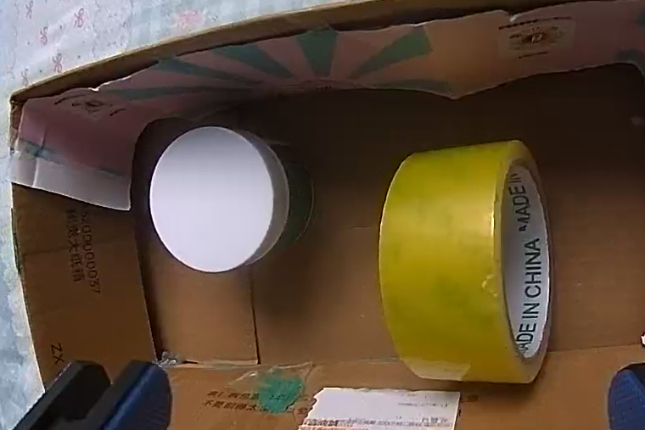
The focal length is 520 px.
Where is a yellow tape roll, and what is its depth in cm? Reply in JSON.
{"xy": [462, 225], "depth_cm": 16.5}
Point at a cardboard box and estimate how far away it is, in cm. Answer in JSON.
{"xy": [297, 321], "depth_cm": 28.6}
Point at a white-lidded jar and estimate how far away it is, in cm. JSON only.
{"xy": [226, 198], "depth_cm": 23.1}
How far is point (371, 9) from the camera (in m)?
0.16
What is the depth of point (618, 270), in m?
0.23
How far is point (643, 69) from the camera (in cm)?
21.0
